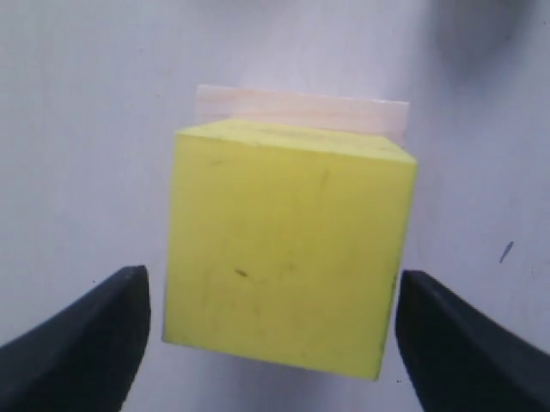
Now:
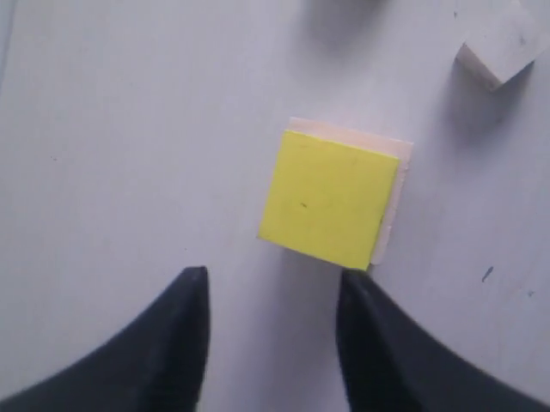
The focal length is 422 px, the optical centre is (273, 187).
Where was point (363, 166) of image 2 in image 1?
[347, 184]
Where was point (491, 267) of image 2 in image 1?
[511, 242]
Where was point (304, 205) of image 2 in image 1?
[243, 275]
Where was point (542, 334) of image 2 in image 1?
out of view
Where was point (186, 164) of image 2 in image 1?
[66, 167]
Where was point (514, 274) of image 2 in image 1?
[543, 248]
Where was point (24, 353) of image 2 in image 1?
out of view
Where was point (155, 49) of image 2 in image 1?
out of view
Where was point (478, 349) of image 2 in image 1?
hidden
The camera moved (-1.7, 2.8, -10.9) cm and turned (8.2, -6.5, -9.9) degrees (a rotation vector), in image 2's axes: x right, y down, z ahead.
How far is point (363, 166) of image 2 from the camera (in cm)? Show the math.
Match in image 1: (347, 184)
Lens distortion: small
Without the rotation = (347, 184) rotated by (-8.2, 6.5, 9.9) degrees = (393, 263)
Disparity in y = 263 - 166 = 97 px
Pixels from centre = 263 - 187 = 76 px
Depth = (focal length * move down - pixels from centre * move ahead) / disparity = (422 * 2.8 - 76 * (-10.9)) / 97 = (1181.6 - (-828.4)) / 97 = 2010 / 97 = 20.7 cm
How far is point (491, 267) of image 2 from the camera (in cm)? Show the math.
Match in image 1: (511, 242)
Lens distortion: small
Without the rotation = (511, 242) rotated by (-8.2, 6.5, 9.9) degrees = (569, 361)
Disparity in y = 361 - 267 = 94 px
Pixels from centre = 361 - 187 = 174 px
Depth = (focal length * move down - pixels from centre * move ahead) / disparity = (422 * 2.8 - 174 * (-10.9)) / 94 = (1181.6 - (-1896.6)) / 94 = 3078.2 / 94 = 32.7 cm
